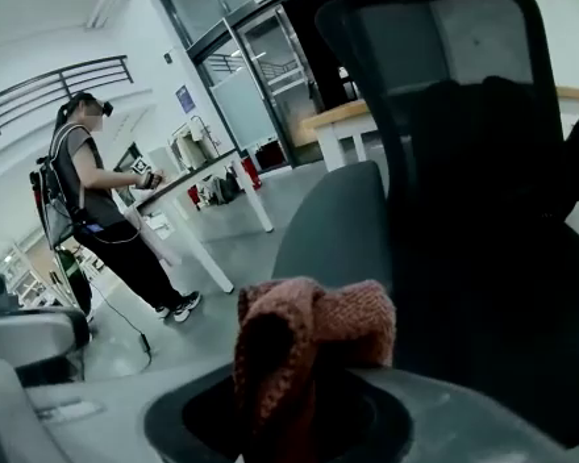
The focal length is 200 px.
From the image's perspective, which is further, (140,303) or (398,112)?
(140,303)

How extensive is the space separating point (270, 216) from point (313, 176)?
94.3 cm

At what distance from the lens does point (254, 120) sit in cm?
314.3

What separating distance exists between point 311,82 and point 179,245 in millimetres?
2930

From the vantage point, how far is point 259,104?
2948 millimetres

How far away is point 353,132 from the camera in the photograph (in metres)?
0.480

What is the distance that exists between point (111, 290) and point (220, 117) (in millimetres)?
3355

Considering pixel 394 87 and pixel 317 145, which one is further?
pixel 317 145

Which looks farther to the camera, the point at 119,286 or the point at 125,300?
the point at 119,286

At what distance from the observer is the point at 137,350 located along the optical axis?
107.8 centimetres

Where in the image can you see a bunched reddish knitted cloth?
[313,325]

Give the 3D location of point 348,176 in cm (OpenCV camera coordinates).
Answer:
(6.4, -6.0, 21.3)

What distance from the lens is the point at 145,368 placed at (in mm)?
910

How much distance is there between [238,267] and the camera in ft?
4.811

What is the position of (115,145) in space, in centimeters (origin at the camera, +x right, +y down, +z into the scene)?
(-425.6, -224.4, 383.4)

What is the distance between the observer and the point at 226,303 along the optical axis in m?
1.179

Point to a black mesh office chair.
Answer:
(459, 95)

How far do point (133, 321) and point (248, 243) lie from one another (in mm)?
1293

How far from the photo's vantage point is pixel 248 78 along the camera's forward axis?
107.78 inches
